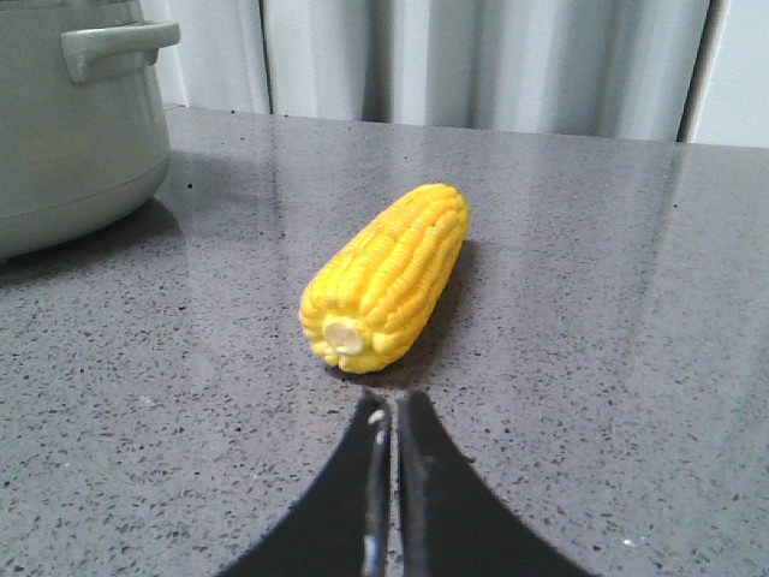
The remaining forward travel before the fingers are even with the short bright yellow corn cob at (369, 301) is 11.4 cm.
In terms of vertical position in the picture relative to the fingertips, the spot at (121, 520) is further down.
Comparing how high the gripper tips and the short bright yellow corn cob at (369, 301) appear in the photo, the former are lower.
